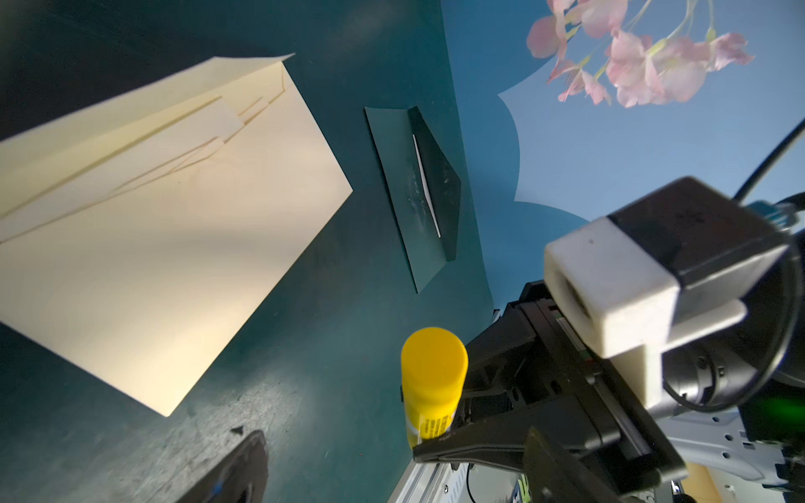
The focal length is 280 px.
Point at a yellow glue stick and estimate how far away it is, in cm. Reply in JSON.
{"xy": [434, 351], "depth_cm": 10.4}
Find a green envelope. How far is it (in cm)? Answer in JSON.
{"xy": [403, 138], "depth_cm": 37.9}
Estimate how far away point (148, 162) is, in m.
0.15
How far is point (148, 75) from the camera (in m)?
0.15
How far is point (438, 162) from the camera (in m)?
0.40
